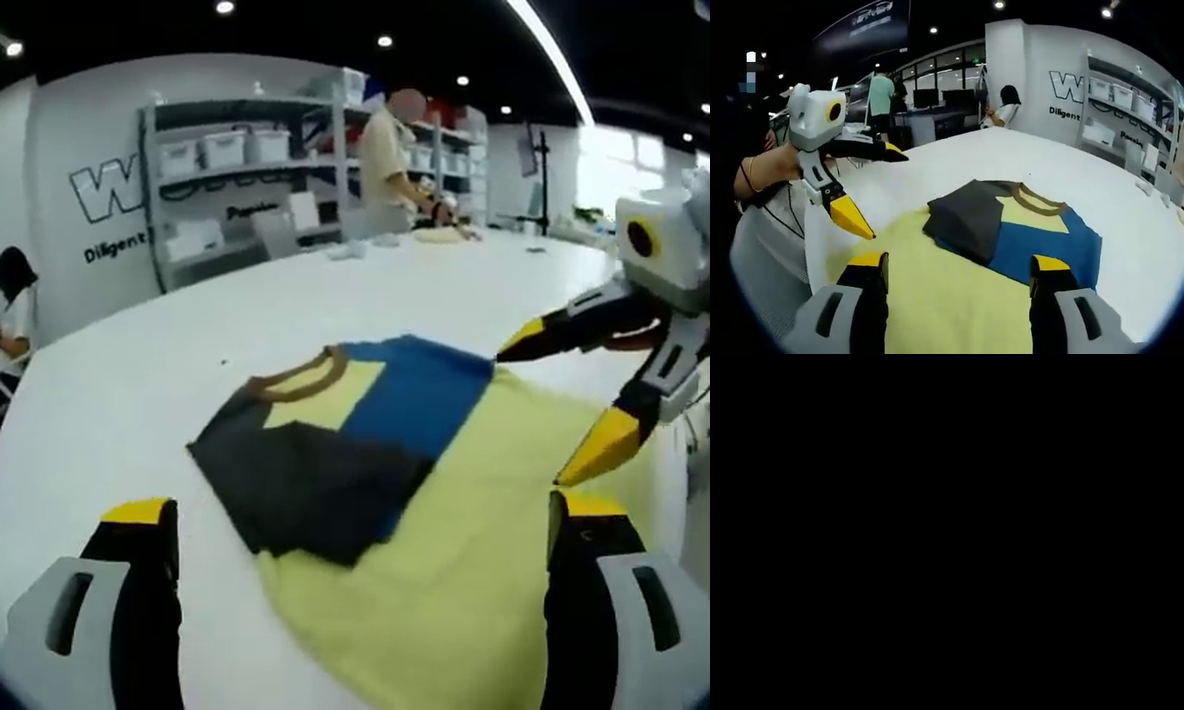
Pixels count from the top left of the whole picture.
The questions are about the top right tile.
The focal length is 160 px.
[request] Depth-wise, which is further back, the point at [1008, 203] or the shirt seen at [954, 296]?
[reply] the point at [1008, 203]
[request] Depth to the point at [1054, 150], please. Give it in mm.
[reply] roughly 662 mm
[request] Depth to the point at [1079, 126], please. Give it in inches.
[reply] roughly 67.9 in
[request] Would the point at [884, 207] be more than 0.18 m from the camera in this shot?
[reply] yes
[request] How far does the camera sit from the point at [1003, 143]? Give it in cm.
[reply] roughly 70.4 cm
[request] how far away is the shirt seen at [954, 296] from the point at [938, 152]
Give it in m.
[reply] roughly 0.526 m
